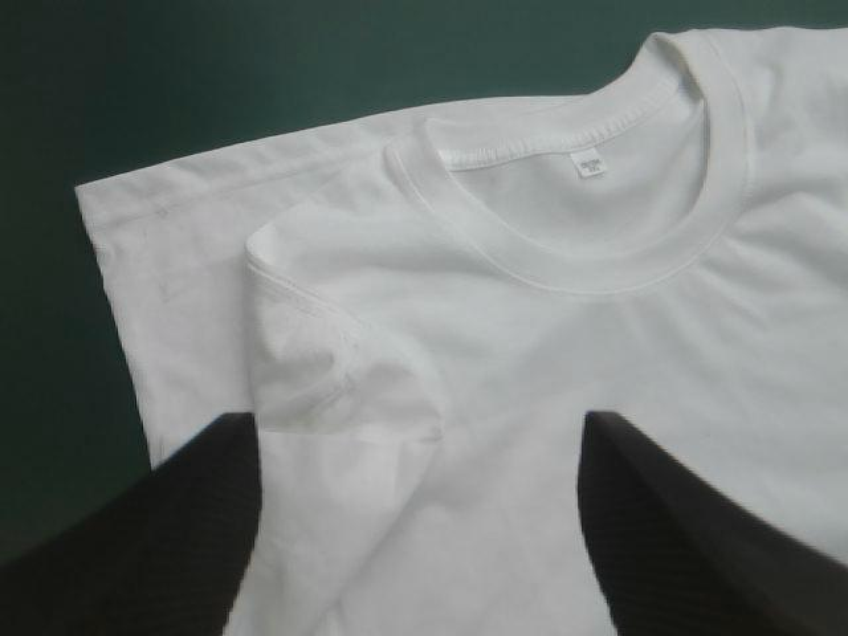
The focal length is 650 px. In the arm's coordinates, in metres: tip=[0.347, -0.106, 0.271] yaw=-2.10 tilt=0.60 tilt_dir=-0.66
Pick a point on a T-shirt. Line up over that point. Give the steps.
T-shirt: pixel (628, 248)
Where the gripper would land: (390, 446)
Gap right in the picture ≈ 0.123 m
Gap up in the picture ≈ 0.095 m
Picture right, in the arm's axes = (cos(yaw), sin(yaw)) = (cos(-2.10), sin(-2.10)) = (-0.505, -0.863)
Picture up, in the arm's axes = (-sin(yaw), cos(yaw)) = (0.863, -0.505)
Move = gap right × picture right + gap up × picture up = 0.123 × (-0.505, -0.863) + 0.095 × (0.863, -0.505) = (0.020, -0.154) m
New position = tip + move = (0.347, -0.106) + (0.020, -0.154) = (0.367, -0.260) m
Distance to move = √(0.020² + (-0.154)²) = 0.155 m
Lined up to begin with (within 0.02 m)? 0.155 ≥ 0.02, so no
